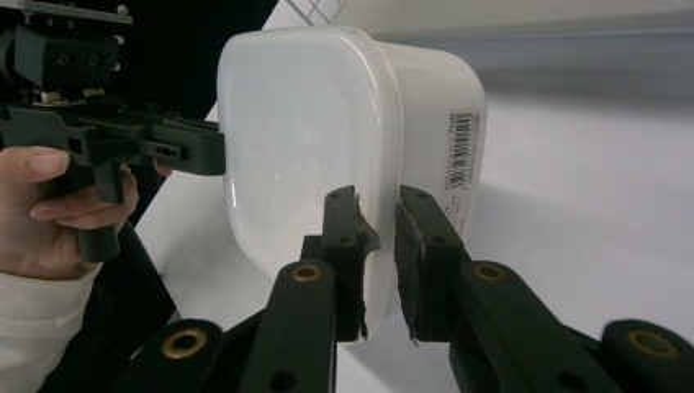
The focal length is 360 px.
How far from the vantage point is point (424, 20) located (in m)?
0.273

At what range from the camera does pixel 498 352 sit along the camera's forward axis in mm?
53

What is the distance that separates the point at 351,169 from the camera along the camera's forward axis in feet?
0.371

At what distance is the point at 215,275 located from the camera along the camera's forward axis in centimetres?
33.2

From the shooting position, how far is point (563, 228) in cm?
16.6

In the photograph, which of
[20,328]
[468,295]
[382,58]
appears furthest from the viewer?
[20,328]

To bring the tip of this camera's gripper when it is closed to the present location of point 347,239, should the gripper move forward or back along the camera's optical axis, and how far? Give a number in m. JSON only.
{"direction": "back", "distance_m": 0.035}

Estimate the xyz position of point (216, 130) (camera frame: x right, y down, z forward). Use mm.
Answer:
(-75, -38, 206)

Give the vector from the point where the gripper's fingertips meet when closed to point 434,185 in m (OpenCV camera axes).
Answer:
(0.024, -0.010, 0.019)

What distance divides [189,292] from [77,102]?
0.208 metres

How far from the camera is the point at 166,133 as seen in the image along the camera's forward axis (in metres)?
0.189

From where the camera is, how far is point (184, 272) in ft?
1.215

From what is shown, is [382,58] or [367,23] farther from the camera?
[367,23]

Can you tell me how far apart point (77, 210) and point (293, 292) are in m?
0.219

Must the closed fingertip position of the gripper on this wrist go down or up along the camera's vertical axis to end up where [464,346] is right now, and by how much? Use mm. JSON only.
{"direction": "down", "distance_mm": 24}

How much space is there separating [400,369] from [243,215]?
0.118 m

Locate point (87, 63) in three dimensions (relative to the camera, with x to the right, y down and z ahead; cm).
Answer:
(-14.9, -7.7, 20.4)

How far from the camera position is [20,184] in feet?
0.637

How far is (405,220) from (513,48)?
0.631 ft

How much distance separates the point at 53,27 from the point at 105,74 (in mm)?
33

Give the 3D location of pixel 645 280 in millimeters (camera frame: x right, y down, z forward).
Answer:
(119, 34, 140)

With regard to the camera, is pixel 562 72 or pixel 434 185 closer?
pixel 434 185

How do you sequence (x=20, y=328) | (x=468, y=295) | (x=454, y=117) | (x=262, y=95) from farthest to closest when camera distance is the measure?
(x=20, y=328)
(x=262, y=95)
(x=454, y=117)
(x=468, y=295)

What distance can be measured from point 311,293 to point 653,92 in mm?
194

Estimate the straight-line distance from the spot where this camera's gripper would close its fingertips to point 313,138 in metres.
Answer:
0.044

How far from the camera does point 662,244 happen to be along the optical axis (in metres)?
0.142
